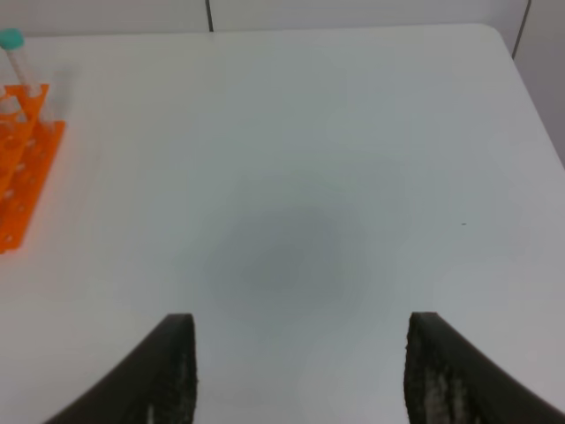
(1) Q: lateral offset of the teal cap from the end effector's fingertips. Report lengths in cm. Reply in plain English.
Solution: It's 22.0 cm to the left.
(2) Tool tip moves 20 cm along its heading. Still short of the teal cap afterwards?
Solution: yes
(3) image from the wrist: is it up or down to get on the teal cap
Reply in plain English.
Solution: It has to go up to point at the teal cap.
